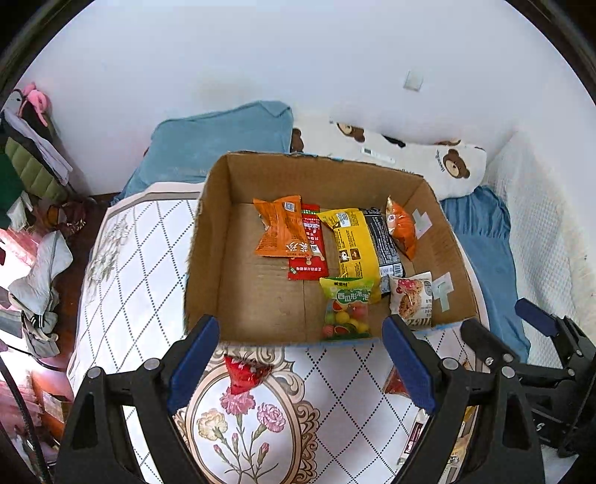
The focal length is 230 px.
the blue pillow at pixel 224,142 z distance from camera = 84.5 cm
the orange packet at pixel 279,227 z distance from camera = 30.9 cm
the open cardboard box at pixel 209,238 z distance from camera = 25.4 cm
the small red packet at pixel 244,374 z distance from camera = 23.6 cm
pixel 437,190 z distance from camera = 85.1 cm
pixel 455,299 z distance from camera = 25.4 cm
